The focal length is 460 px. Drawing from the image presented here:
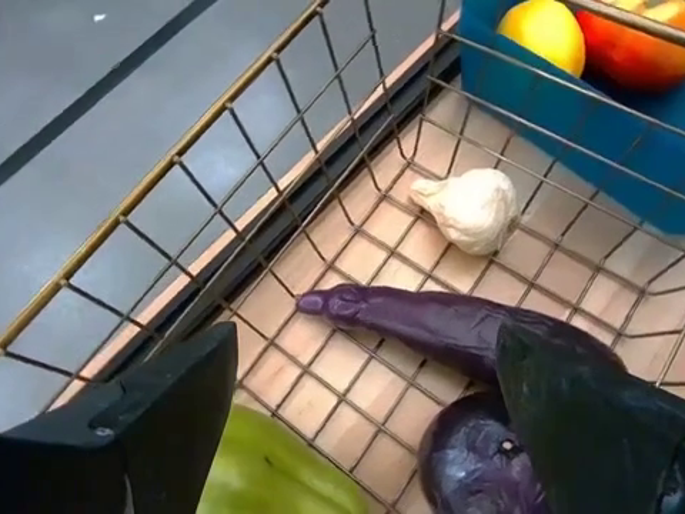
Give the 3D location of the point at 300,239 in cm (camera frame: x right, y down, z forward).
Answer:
(-2.6, -1.1, 28.3)

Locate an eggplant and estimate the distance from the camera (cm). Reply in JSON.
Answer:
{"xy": [440, 321], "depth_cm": 22.1}

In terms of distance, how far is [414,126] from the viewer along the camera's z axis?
30.6 cm

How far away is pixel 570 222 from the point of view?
0.905 feet

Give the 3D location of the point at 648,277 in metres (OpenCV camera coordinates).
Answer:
(0.169, 0.012, 0.259)

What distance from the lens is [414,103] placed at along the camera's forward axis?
29.9 cm

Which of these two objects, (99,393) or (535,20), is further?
(535,20)

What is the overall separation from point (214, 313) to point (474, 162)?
185 mm

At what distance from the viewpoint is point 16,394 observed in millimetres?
1066

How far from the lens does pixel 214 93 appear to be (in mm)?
1414

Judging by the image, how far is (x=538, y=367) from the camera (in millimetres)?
89

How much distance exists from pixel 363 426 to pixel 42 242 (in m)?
1.32

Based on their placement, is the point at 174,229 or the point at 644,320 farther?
the point at 174,229

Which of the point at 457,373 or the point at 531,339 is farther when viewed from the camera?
the point at 457,373

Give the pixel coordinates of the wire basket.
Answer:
(340, 172)

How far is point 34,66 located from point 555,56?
1824 mm

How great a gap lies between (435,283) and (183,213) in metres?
1.10

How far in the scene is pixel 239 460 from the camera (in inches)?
7.27

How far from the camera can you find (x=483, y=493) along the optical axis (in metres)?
0.17
